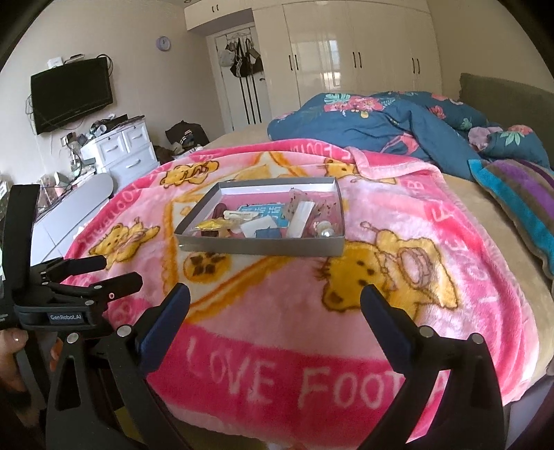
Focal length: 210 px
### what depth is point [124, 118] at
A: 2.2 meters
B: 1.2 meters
B

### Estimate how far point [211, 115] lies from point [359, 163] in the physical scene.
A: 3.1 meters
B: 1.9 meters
A

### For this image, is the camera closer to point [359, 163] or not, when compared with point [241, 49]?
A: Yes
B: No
A

